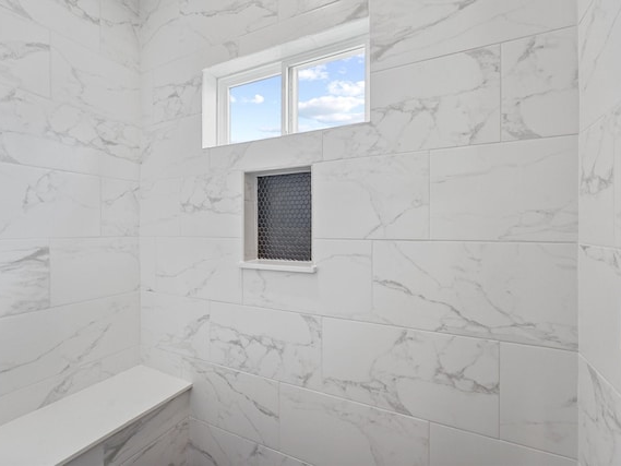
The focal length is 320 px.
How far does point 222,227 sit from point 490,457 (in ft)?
4.32

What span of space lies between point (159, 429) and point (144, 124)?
60.5 inches

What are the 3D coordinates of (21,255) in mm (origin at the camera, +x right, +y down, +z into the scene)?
(-1182, 94, 1313)

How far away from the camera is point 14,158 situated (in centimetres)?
129

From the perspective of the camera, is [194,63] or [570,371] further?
[194,63]

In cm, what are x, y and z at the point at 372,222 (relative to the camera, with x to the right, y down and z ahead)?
(22, -4, 113)

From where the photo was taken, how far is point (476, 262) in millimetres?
974

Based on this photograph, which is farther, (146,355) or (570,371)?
(146,355)

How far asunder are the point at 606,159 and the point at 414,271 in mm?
564

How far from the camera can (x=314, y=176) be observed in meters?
1.25

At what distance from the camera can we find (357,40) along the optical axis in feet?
4.21

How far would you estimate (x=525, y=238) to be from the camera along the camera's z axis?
0.91m

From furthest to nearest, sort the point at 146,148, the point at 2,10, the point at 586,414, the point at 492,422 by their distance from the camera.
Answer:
the point at 146,148 > the point at 2,10 > the point at 492,422 > the point at 586,414

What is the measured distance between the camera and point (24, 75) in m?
1.32

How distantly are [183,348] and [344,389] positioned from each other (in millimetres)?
881

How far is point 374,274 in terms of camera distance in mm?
1127

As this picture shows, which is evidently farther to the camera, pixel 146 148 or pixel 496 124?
pixel 146 148

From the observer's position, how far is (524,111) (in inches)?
35.9

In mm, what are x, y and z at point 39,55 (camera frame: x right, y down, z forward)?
(-1151, -757, 1364)

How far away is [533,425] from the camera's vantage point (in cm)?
91

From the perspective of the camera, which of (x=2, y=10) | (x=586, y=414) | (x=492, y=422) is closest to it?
(x=586, y=414)

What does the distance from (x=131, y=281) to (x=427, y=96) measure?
1680mm

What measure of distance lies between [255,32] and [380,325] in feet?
4.40
